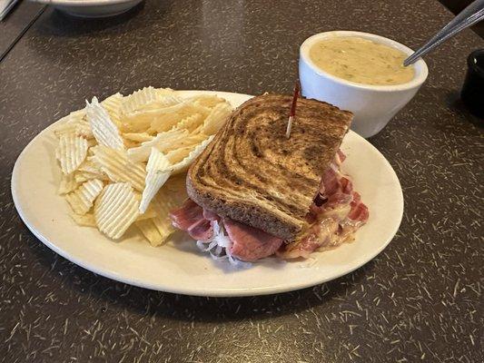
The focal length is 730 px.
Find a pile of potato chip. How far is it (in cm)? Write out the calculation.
Pixel: (134, 158)
Opposite edges: (71, 212), (209, 94)
Apparent size = √((209 − 71)² + (212 − 94)²) = 182 px
Physical size ≈ 13.7 cm
Distance = focal length × physical size / apparent size = 730 × 13.7 / 182 = 55.0 cm
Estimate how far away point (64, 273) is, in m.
0.522
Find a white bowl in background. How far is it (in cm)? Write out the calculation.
Pixel: (358, 93)
Opposite edges: (299, 67), (408, 102)
Apparent size = √((408 − 299)² + (102 − 67)²) = 114 px
Physical size ≈ 9.9 cm
Distance = focal length × physical size / apparent size = 730 × 9.9 / 114 = 63.4 cm
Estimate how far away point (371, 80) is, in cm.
63.6
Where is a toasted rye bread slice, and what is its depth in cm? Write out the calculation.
Pixel: (269, 163)
Opposite edges: (207, 209), (338, 109)
Apparent size = √((338 − 207)² + (209 − 109)²) = 165 px
Physical size ≈ 12.2 cm
Distance = focal length × physical size / apparent size = 730 × 12.2 / 165 = 54.0 cm
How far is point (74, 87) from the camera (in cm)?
74.1
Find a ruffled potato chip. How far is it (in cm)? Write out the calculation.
Pixel: (153, 177)
Opposite edges: (143, 212), (161, 152)
Apparent size = √((161 − 143)² + (212 − 152)²) = 63 px
Physical size ≈ 4.4 cm
Distance = focal length × physical size / apparent size = 730 × 4.4 / 63 = 51.0 cm
